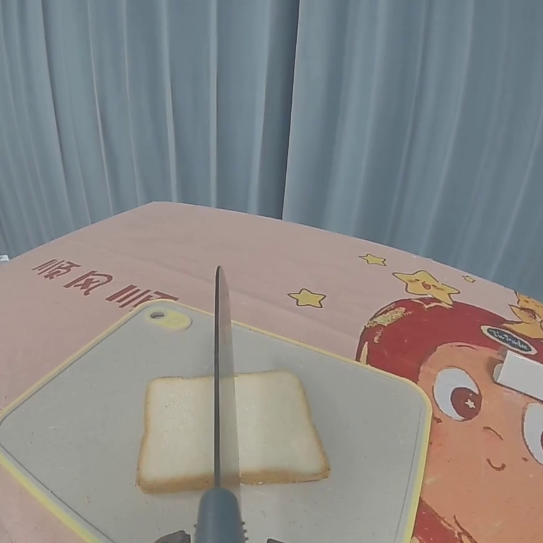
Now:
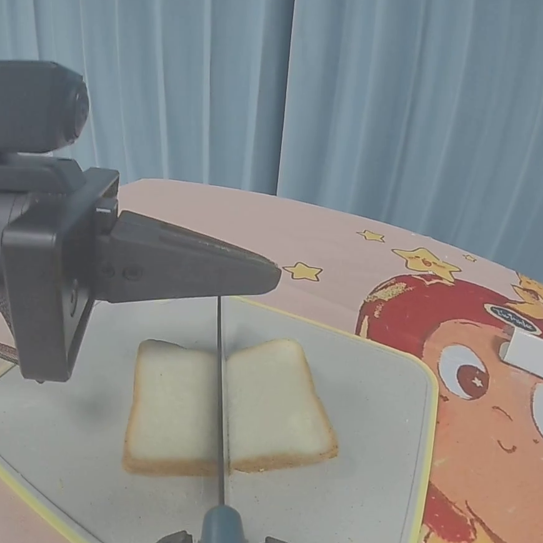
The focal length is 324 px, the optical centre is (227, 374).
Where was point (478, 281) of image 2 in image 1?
[476, 302]
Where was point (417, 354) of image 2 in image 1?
[413, 378]
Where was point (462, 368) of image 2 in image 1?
[456, 391]
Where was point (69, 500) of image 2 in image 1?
[95, 514]
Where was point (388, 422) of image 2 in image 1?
[383, 443]
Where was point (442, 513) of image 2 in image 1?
[431, 527]
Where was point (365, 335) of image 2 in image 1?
[364, 360]
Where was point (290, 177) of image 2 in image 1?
[295, 200]
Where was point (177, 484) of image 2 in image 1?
[192, 500]
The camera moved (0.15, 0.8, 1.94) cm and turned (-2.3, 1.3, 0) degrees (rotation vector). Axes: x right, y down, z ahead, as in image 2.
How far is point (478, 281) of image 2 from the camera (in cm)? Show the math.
Match in image 1: (476, 302)
Lens distortion: too large to triangulate
Estimated depth ~ 31.5 cm
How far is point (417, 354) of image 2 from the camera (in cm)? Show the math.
Match in image 1: (413, 378)
Lens distortion: too large to triangulate
Estimated depth ~ 21.7 cm
